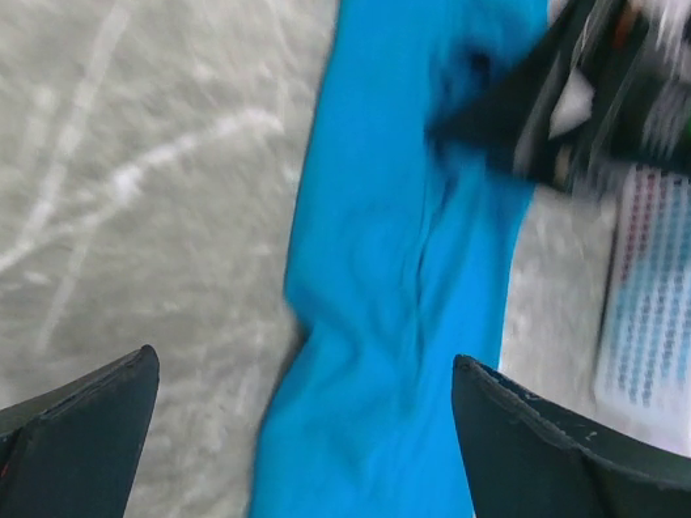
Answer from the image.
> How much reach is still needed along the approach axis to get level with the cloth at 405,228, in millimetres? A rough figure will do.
167
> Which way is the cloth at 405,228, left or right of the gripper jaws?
right
